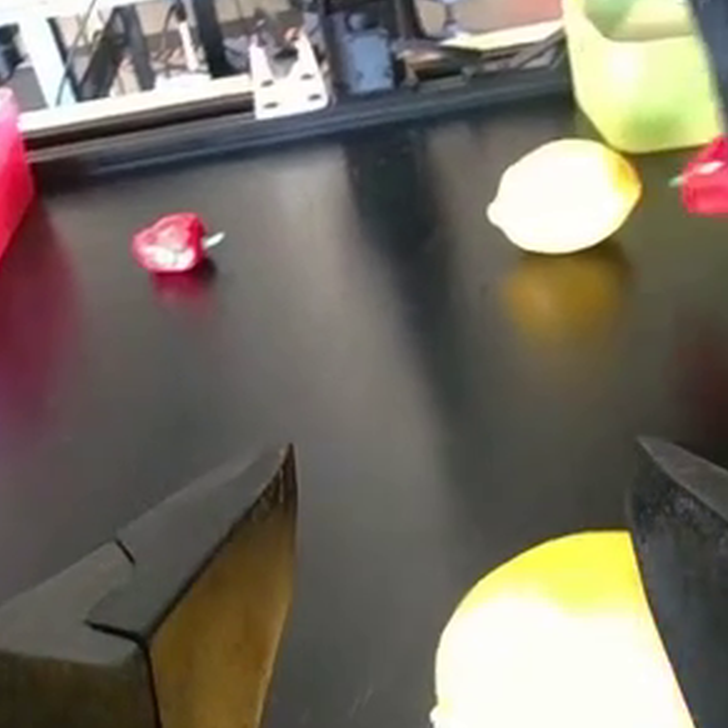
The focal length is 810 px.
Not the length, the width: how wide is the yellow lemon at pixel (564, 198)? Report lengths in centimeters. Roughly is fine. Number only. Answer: 6
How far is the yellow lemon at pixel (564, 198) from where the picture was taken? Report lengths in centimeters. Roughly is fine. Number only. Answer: 38
